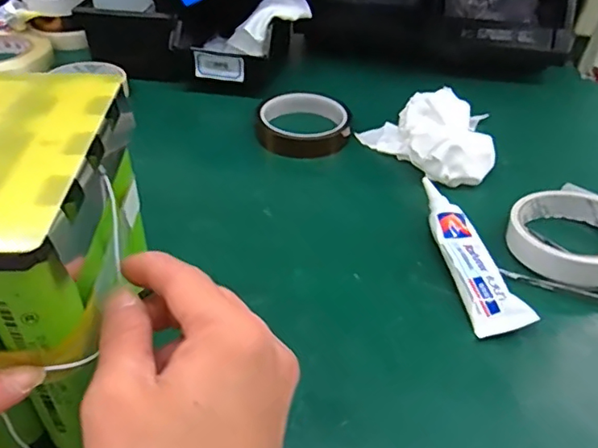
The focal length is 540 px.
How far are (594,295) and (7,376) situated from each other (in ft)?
1.133

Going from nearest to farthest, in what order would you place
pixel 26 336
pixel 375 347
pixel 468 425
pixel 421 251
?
pixel 26 336 < pixel 468 425 < pixel 375 347 < pixel 421 251

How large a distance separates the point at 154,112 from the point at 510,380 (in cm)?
43.8

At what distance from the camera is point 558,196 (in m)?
0.416

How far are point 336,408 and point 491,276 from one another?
137 millimetres

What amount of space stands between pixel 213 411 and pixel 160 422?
0.018 m

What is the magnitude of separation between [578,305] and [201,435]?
0.279m

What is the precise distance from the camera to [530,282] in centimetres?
36.9

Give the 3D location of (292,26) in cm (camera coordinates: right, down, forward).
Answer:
(-0.7, -23.3, 63.8)

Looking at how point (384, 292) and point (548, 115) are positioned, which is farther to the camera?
point (548, 115)

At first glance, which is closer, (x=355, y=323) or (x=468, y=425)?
(x=468, y=425)

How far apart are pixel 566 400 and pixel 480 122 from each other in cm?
30.9

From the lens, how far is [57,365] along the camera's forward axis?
223 mm

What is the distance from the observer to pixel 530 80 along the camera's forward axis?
628 mm

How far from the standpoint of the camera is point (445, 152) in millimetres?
441

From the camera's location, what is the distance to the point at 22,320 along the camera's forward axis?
0.666 ft

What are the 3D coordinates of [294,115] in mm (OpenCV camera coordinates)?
(-4, -109, 541)

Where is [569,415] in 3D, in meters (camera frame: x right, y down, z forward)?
(0.150, 0.106, 0.299)

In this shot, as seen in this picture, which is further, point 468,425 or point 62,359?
point 468,425

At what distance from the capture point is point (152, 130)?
0.566 metres

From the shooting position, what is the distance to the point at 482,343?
0.332 metres

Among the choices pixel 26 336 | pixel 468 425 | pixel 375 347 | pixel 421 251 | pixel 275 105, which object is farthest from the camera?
pixel 275 105

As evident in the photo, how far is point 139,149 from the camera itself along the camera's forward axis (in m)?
0.547
